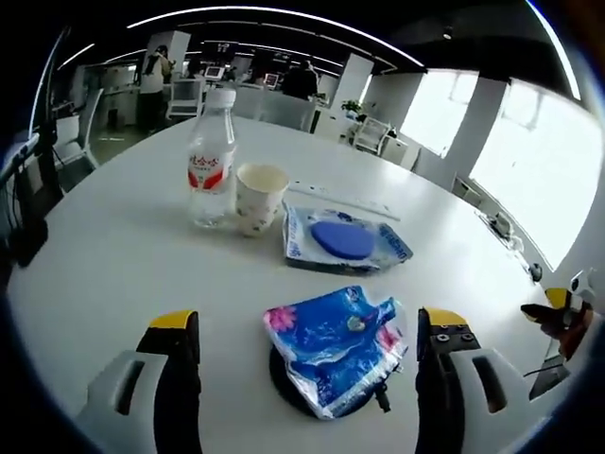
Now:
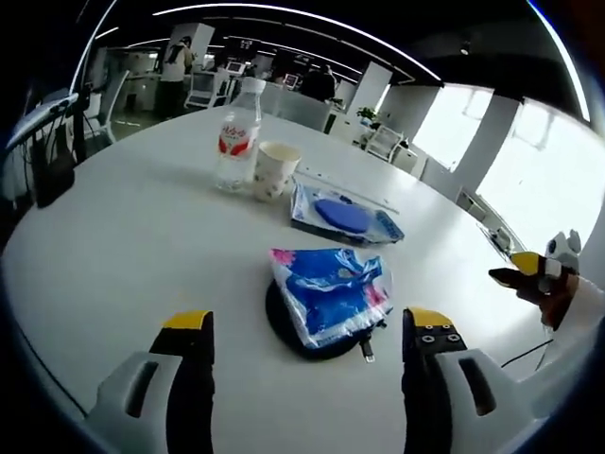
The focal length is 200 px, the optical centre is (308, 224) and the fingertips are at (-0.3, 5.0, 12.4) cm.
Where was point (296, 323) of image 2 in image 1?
[306, 397]
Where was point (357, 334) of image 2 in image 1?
[373, 389]
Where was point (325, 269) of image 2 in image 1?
[332, 320]
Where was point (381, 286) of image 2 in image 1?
[394, 325]
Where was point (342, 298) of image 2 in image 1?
[354, 357]
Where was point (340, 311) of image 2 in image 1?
[353, 373]
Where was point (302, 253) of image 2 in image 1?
[303, 307]
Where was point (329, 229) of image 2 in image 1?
[331, 263]
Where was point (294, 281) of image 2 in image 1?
[301, 362]
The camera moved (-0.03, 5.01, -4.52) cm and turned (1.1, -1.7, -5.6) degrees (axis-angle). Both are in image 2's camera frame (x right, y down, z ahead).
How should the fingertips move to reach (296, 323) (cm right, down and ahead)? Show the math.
Same point in image 1: (306, 397)
Lens distortion: too large to triangulate
Depth ≈ 15.2 cm
Right of the camera ≈ -1.0 cm
Down from the camera ≈ 8.2 cm
Offset = (right, down, depth) - fingertips = (-1.0, 8.2, 15.2) - (-0.3, 5.0, 12.4) = (-0.7, 3.2, 2.8) cm
Would closing now pinch that exact spot? no
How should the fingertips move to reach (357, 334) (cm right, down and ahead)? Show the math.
Same point in image 1: (373, 389)
Lens distortion: too large to triangulate
Depth ≈ 16.8 cm
Right of the camera ≈ 4.8 cm
Down from the camera ≈ 10.5 cm
Offset = (right, down, depth) - fingertips = (4.8, 10.5, 16.8) - (-0.3, 5.0, 12.4) = (5.1, 5.5, 4.4) cm
Would closing now pinch that exact spot? no
